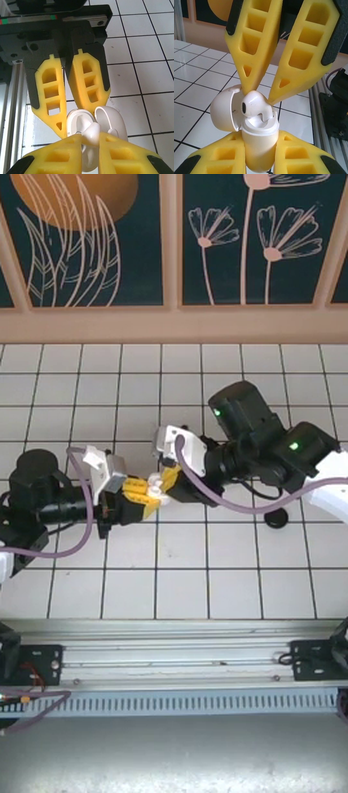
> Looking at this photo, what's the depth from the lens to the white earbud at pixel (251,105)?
0.077 m
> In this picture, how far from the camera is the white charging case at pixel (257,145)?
0.071 m
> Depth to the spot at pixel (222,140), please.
0.074 m
